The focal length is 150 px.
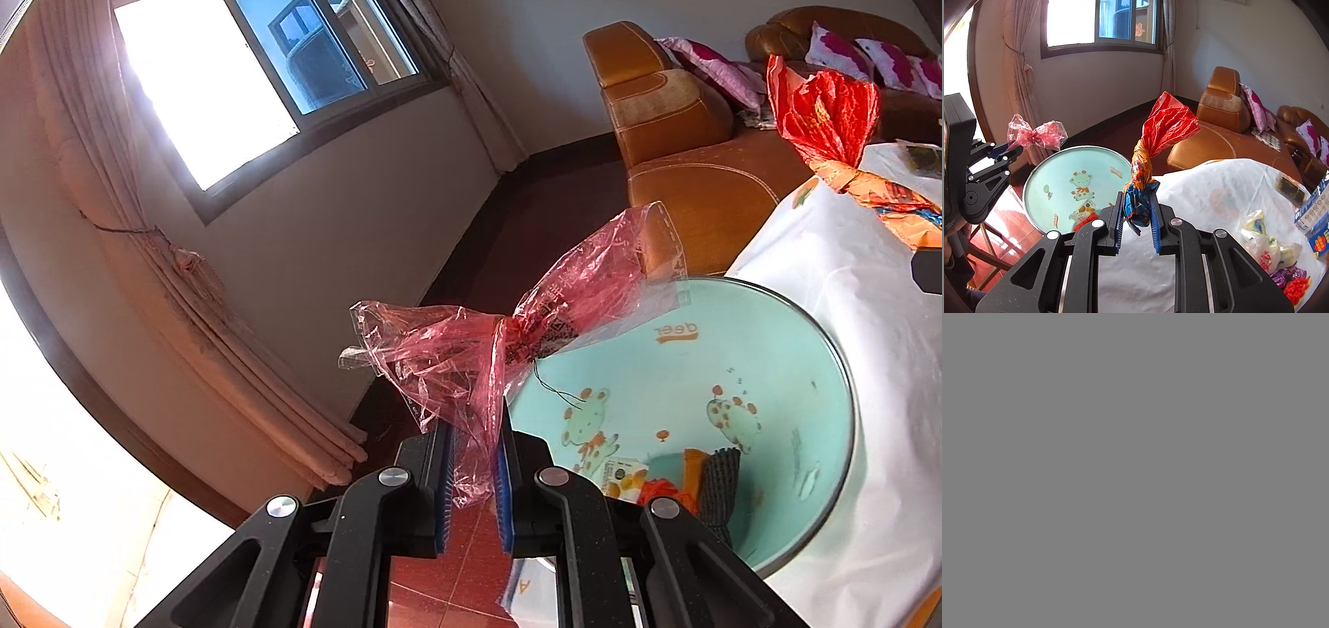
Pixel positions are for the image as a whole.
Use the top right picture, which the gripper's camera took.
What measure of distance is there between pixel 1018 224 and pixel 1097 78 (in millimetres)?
1390

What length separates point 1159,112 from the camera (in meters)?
0.16

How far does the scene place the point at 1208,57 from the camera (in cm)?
176.4

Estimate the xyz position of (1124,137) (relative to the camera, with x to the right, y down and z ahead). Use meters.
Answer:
(-0.105, -0.212, 1.544)

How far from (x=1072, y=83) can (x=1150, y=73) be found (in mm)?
1232

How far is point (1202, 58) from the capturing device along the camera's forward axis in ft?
6.00

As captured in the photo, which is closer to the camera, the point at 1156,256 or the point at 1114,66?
the point at 1156,256

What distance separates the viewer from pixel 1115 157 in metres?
0.32

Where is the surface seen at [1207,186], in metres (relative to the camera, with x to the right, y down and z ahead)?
(0.124, 0.047, 0.227)

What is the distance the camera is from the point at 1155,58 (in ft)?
5.95

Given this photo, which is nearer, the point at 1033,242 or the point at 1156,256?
the point at 1156,256

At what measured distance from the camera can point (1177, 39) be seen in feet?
6.01

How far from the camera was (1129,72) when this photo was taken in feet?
5.09

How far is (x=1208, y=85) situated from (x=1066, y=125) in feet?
4.29

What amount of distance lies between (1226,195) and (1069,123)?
4.316ft

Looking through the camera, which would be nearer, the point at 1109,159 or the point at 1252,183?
the point at 1252,183

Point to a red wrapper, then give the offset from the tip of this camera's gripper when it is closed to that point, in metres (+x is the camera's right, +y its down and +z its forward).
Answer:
(1160,134), offset (0.026, -0.060, 0.021)

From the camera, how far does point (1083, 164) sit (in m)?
0.35
